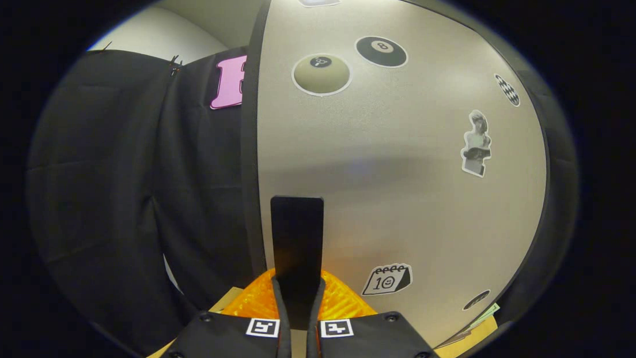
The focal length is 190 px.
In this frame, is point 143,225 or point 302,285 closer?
point 302,285

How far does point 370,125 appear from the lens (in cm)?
12.9

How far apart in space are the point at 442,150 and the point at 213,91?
0.786 meters

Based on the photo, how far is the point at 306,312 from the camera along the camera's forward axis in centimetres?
10.2

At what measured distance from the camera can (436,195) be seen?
131mm

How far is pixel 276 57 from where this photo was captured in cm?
13.0

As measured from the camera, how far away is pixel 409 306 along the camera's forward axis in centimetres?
14.3

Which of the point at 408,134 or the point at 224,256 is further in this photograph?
the point at 224,256

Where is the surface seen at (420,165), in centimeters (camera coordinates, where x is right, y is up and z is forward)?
(8.1, 1.4, 12.9)

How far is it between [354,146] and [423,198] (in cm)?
7.4

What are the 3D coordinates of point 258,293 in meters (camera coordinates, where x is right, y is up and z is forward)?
(-0.035, -0.079, 0.088)

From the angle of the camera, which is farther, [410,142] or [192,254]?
[192,254]

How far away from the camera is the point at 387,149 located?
130 mm

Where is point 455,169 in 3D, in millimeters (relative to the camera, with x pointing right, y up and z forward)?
(120, 12, 127)

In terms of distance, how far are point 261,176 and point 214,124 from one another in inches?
23.88

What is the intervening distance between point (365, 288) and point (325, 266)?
0.168 ft

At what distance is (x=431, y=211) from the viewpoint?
132 millimetres

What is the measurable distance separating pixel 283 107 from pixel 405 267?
0.189m

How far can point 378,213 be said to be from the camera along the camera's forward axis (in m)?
0.136

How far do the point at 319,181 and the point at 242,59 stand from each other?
79.9 cm

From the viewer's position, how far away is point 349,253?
141 millimetres
